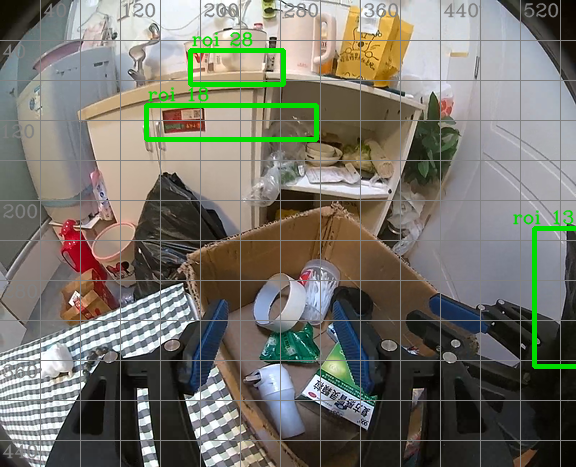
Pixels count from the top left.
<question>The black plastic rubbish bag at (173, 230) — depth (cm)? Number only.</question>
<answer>66.5</answer>
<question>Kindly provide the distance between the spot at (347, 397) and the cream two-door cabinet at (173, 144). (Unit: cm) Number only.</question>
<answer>76.0</answer>
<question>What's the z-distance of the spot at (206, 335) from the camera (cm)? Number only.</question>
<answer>8.4</answer>
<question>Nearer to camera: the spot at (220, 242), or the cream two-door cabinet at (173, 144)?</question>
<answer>spot at (220, 242)</answer>
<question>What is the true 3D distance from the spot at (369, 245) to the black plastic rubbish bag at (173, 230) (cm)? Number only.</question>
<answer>60.7</answer>
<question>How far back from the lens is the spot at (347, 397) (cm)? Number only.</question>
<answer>18.4</answer>
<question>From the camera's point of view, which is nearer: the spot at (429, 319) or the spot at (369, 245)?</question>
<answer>spot at (429, 319)</answer>
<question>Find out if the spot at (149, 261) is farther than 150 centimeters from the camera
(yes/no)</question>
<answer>no</answer>
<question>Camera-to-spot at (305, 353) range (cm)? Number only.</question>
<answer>27.0</answer>
